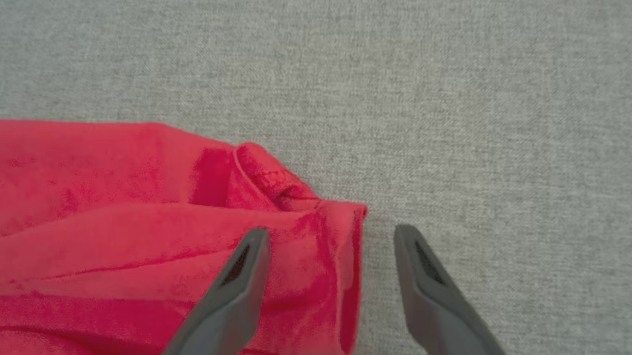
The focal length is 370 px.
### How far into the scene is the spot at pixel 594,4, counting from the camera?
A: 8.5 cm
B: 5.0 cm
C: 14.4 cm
C

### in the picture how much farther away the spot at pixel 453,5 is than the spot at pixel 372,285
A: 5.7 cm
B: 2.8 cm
B

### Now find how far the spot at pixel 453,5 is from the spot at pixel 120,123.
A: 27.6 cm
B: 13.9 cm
B

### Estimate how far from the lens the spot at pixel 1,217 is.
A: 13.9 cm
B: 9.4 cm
A

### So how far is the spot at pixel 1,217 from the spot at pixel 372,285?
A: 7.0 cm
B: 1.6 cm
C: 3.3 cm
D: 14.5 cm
D

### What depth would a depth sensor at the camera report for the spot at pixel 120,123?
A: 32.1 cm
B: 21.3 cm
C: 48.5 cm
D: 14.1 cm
D

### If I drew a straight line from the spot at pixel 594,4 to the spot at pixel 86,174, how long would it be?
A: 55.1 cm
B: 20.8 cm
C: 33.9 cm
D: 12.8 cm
B

